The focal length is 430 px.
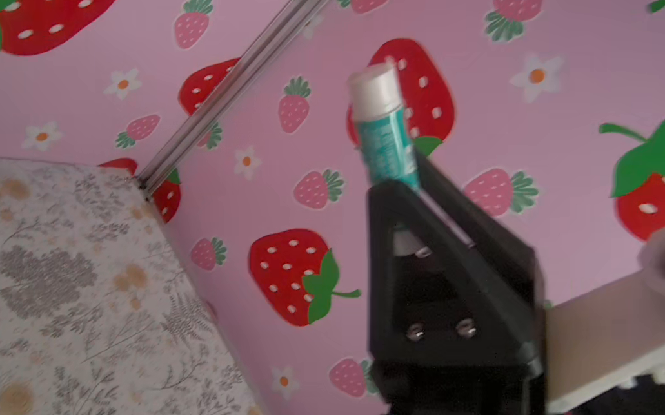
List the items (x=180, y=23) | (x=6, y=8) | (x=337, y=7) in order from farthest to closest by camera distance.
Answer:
(x=337, y=7) → (x=180, y=23) → (x=6, y=8)

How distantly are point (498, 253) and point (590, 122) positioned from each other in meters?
0.521

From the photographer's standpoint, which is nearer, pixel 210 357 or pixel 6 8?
pixel 6 8

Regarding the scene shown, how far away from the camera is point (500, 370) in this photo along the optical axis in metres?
0.176

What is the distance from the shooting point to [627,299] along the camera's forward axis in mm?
187

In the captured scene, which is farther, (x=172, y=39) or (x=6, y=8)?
(x=172, y=39)

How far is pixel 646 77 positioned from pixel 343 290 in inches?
18.90

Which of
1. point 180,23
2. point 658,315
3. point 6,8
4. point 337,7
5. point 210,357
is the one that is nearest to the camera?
point 658,315

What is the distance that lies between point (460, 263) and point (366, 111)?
0.064 m

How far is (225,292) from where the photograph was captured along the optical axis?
2.698 ft

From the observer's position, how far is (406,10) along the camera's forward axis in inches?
27.73

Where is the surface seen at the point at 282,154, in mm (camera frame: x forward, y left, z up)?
(780, 98, 88)

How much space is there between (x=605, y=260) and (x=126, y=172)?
30.87 inches

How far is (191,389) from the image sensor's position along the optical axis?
0.620m

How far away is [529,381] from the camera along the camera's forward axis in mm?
182

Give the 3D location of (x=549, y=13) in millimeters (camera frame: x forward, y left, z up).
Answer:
(641, -280, 240)

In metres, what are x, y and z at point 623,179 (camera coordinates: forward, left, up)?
(0.614, -0.358, 0.031)

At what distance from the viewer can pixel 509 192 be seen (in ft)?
2.153

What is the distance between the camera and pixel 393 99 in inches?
6.49

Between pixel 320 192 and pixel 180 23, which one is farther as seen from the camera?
pixel 320 192

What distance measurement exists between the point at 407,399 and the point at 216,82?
70.7 cm

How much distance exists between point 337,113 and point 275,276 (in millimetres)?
293

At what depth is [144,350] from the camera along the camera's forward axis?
591 mm
